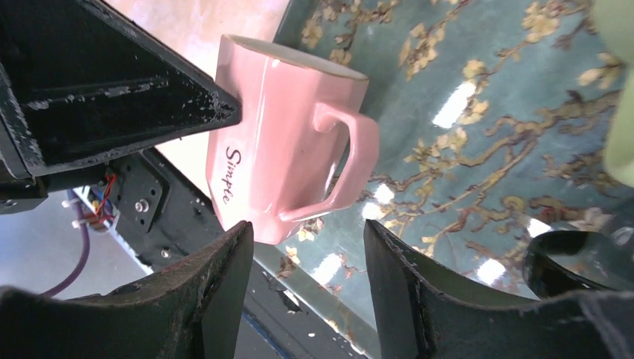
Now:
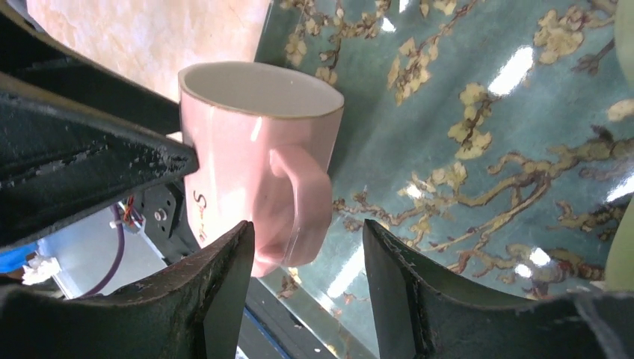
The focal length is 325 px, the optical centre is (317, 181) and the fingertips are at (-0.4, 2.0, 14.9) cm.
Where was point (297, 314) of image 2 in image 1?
[297, 292]
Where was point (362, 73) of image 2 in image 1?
[376, 53]
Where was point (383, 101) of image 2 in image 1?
[394, 77]
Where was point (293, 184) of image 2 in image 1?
[349, 125]
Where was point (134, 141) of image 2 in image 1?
[193, 82]
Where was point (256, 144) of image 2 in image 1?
[303, 98]
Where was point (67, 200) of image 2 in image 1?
[118, 134]
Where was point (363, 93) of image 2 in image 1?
[377, 70]
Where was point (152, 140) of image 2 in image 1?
[207, 84]
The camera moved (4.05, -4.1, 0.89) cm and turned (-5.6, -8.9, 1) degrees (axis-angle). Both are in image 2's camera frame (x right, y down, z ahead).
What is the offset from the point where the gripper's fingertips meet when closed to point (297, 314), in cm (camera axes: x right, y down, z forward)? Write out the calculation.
Match in image 1: (297, 292)
Lens distortion: small
With the camera's turn undone = (297, 292) rotated by (5.6, 8.9, -1) degrees = (349, 258)
Parallax in y = 258 - 314 = -56 px
Pixels from centre = 258 - 181 = 77 px
Depth = (focal length * move down - pixels from centre * move ahead) / parallax = (325 * (-4.1) - 77 * 0.89) / (-56) = (-1332.5 - 68.53) / (-56) = -1401.03 / (-56) = 25.0 cm
Right of the camera = (x - centre x) * depth / focal length = (297 - 317) * 25.0 / 325 = -1.5 cm
Down from the camera = (y - centre y) * depth / focal length = (314 - 181) * 25.0 / 325 = 10.2 cm
From the fingertips = (right, down, depth) - fingertips = (-1.5, 10.2, 25.0) - (-0.4, 2.0, 14.9) = (-1.1, 8.2, 10.1) cm
Would the fingertips close on that exact spot? no
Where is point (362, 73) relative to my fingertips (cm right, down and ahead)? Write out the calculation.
Match in image 1: (376, 53)
Lens distortion: small
With the camera's turn undone = (376, 53) rotated by (5.6, 8.9, -1) degrees = (431, 7)
Parallax in x = 431 - 362 = 69 px
Pixels from centre = 431 - 317 = 114 px
Depth = (focal length * move right - pixels from centre * move ahead) / parallax = (325 * 4.05 - 114 * 0.89) / 69 = (1316.25 - 101.46) / 69 = 1214.79 / 69 = 17.6 cm
Right of the camera = (x - centre x) * depth / focal length = (362 - 317) * 17.6 / 325 = 2.4 cm
Down from the camera = (y - centre y) * depth / focal length = (73 - 181) * 17.6 / 325 = -5.8 cm
From the fingertips = (right, down, depth) - fingertips = (2.4, -5.8, 17.6) - (-0.4, 2.0, 14.9) = (2.8, -7.8, 2.7) cm
Would the fingertips close on that exact spot? no
